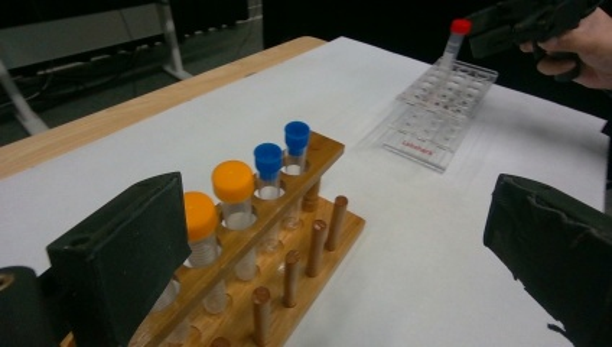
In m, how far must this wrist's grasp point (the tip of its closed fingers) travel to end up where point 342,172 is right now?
0.246

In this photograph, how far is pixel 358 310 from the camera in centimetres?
23.9

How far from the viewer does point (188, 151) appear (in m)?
0.367

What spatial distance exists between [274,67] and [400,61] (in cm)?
24.7

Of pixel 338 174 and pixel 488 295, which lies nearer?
pixel 488 295

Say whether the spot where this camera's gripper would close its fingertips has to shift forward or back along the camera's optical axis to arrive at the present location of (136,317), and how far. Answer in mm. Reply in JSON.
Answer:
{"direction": "back", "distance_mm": 46}

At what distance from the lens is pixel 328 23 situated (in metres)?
1.343

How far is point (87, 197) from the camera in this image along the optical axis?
30.5 cm

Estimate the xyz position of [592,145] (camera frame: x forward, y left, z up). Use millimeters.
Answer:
(428, -394, 40)

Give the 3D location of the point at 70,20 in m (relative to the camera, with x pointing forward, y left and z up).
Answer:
(1.389, 1.055, 0.684)

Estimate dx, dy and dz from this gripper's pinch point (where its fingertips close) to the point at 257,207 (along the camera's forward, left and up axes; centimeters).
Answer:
(8.2, 4.0, -1.3)

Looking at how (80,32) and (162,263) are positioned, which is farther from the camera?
(80,32)

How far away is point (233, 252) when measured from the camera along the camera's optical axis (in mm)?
171

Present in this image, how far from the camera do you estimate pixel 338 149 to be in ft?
0.810

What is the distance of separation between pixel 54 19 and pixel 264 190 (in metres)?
1.711

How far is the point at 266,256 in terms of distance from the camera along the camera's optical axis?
251 mm

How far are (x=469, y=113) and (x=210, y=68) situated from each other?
1859mm

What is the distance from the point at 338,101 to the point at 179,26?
83.79 inches

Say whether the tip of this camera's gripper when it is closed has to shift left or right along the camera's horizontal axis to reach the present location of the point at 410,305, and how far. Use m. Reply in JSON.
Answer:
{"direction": "right", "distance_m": 0.072}

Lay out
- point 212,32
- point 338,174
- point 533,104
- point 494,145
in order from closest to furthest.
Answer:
point 338,174 < point 494,145 < point 533,104 < point 212,32

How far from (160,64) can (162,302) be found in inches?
82.64

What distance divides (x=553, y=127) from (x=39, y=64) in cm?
221.7

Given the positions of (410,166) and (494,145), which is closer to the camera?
(410,166)

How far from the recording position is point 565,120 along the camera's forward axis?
1.559ft

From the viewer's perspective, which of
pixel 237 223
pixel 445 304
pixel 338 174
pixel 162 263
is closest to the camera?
pixel 162 263

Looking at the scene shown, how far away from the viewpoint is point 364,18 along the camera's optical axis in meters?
1.185

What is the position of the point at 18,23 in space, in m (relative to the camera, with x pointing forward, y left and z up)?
(1.290, 1.189, 0.620)
